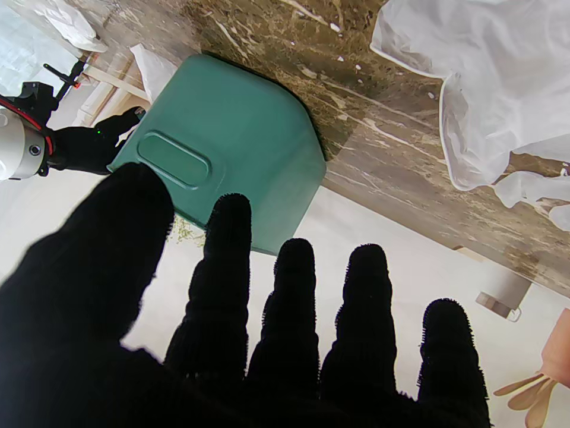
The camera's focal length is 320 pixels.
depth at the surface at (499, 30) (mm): 122
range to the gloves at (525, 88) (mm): 123
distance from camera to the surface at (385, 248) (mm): 589
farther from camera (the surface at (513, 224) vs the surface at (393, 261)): surface at (393, 261)
